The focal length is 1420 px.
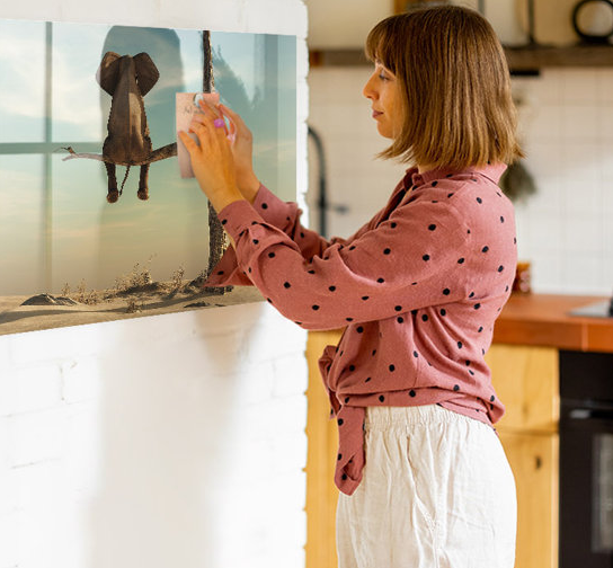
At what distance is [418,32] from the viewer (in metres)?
2.06

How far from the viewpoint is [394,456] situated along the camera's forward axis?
2090 mm

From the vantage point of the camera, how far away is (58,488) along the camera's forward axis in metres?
2.11

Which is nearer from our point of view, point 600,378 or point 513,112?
point 513,112

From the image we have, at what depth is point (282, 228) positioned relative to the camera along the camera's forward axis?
2.21m

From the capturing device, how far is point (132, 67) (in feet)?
6.93

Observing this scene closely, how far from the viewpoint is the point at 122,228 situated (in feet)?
7.05

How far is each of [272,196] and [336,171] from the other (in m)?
1.98

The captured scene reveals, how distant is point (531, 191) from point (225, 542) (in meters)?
1.86

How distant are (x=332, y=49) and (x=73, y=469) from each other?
87.8 inches

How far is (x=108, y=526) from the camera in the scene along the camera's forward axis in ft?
7.19

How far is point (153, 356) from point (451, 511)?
52 cm

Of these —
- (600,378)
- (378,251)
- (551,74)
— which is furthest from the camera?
(551,74)

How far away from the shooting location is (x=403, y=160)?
2148 mm

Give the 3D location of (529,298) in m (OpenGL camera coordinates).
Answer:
(0.59, -0.04, -3.79)

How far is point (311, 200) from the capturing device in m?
4.16

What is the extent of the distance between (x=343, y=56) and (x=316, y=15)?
0.21 m

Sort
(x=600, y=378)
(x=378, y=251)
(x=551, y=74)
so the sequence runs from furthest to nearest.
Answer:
(x=551, y=74)
(x=600, y=378)
(x=378, y=251)

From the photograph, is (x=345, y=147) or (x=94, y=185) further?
(x=345, y=147)

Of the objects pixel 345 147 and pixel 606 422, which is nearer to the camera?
pixel 606 422

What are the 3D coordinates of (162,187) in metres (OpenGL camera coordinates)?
(-0.22, 0.15, -2.20)

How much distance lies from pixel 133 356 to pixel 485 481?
57cm

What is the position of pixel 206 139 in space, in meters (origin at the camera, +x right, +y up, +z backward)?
(-0.15, 0.22, -2.19)
